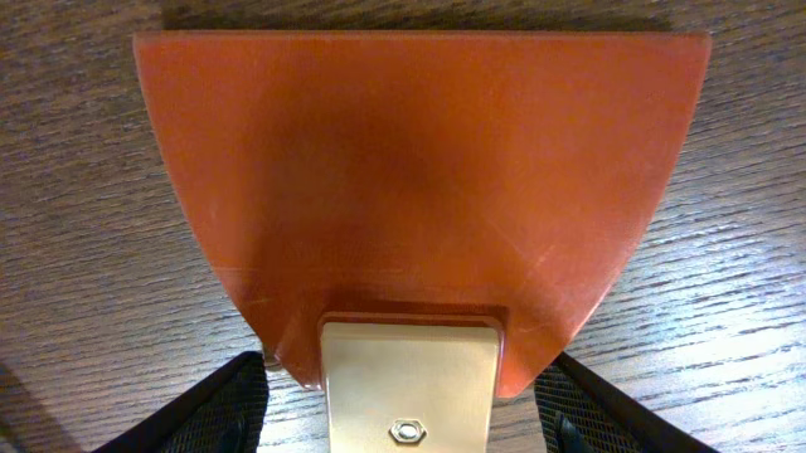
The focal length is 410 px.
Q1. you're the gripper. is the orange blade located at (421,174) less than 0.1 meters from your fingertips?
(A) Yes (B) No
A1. A

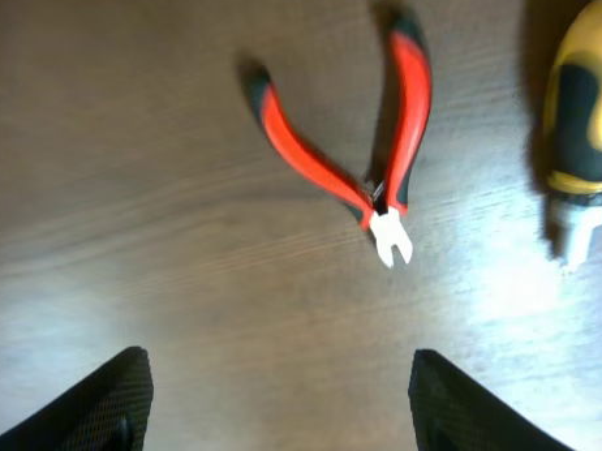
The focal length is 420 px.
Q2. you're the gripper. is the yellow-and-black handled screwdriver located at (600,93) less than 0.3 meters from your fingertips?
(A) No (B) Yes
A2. B

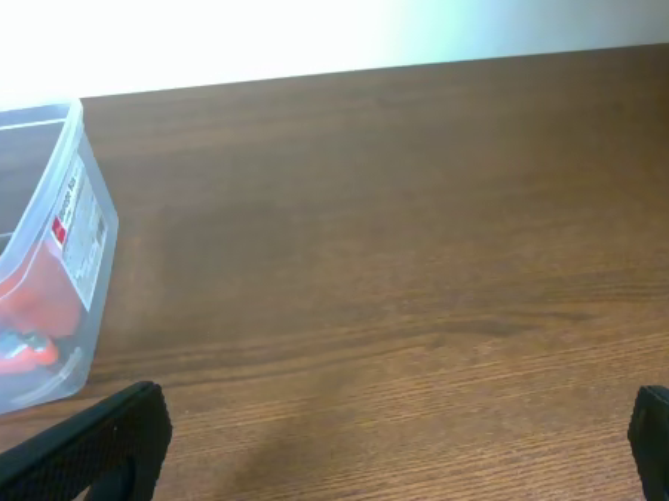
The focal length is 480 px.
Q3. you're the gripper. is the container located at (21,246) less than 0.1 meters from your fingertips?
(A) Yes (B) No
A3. B

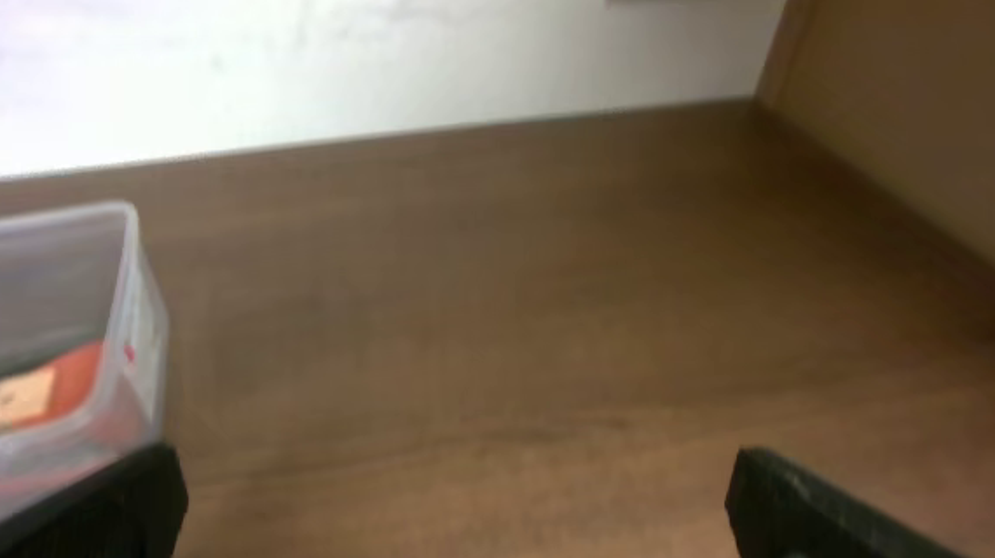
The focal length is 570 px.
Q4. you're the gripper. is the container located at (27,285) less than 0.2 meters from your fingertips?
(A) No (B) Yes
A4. A

